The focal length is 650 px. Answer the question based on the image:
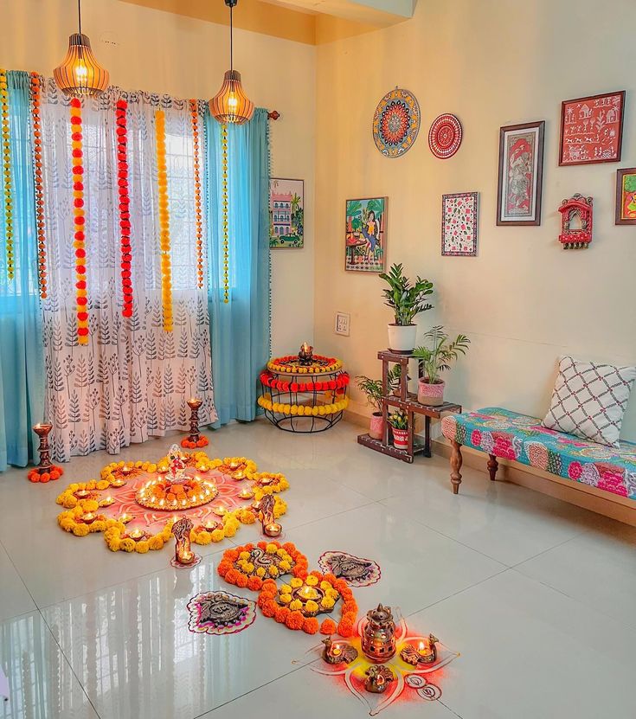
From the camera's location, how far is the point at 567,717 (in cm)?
216

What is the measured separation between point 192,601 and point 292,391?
2466 millimetres

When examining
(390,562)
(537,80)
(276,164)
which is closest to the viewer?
(390,562)

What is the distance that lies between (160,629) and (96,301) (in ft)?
8.54

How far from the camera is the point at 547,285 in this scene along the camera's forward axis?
12.8ft

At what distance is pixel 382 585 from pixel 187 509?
50.9 inches

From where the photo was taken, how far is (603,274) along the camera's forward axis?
3623 mm

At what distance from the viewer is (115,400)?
468cm

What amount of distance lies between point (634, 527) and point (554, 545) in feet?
1.80

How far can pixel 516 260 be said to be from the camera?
13.4 feet

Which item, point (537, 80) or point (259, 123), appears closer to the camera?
point (537, 80)

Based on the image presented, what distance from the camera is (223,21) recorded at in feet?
16.1

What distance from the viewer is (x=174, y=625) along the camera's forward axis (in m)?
2.64

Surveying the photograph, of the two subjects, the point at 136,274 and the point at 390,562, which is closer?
the point at 390,562

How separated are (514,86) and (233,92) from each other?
175 cm

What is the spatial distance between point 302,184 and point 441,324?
1.87 m

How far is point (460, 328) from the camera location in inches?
176

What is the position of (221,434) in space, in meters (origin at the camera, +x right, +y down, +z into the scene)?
(-0.76, 0.60, 5.16)

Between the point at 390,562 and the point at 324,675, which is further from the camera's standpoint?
the point at 390,562

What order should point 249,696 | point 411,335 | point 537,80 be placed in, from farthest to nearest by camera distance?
point 411,335
point 537,80
point 249,696

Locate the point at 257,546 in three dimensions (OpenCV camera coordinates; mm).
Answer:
(-301, 929, 3244)

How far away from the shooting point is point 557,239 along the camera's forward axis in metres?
3.83

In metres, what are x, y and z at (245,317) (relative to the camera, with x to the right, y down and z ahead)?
(-0.59, -0.34, 5.30)
